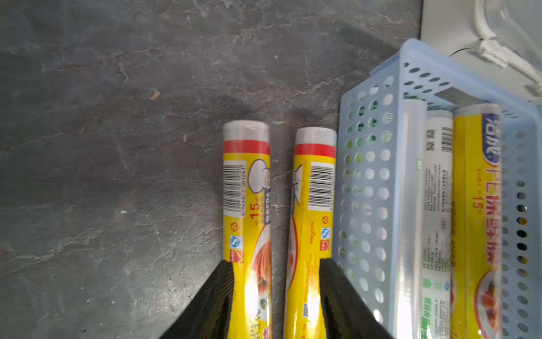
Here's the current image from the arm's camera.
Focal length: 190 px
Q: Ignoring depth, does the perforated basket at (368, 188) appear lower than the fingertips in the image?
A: no
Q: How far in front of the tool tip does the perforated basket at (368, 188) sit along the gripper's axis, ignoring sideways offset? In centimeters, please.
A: 7.7 centimeters
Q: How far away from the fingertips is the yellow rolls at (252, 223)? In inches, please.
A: 2.1 inches
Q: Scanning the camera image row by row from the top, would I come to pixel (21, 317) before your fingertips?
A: no
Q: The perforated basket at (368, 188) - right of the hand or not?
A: yes
